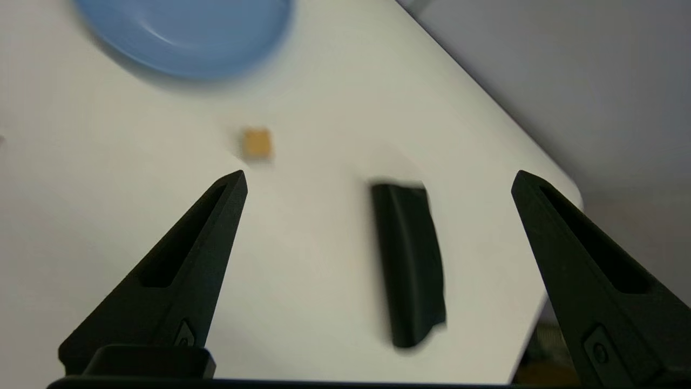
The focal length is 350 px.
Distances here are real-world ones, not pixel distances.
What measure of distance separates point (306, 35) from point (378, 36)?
0.331 ft

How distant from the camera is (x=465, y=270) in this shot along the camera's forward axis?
44.4 cm

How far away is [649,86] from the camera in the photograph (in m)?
0.392

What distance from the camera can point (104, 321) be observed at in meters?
0.069

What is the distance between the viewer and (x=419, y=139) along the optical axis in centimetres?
45.8

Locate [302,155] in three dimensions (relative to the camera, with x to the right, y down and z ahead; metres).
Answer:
(-0.049, -0.046, 0.392)

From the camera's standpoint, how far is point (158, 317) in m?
0.070

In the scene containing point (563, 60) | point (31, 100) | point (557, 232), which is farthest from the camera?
point (563, 60)

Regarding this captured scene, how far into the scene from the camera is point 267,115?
0.386 meters

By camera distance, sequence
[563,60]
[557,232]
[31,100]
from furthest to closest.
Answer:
1. [563,60]
2. [31,100]
3. [557,232]

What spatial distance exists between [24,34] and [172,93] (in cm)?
12.8

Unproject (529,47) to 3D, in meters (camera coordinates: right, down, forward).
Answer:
(0.230, -0.188, 0.436)

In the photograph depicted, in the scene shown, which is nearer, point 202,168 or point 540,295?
point 202,168

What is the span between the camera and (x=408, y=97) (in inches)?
18.30

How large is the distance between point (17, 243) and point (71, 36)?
196 millimetres

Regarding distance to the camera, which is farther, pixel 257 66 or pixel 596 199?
pixel 596 199

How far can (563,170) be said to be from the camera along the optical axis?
539mm

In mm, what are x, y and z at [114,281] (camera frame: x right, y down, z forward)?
(-203, 74, 303)

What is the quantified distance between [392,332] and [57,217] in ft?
1.117

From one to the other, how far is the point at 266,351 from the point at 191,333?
0.923 ft

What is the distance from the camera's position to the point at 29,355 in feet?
0.896

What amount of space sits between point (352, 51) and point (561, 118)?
300mm

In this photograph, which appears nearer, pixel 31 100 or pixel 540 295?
pixel 31 100
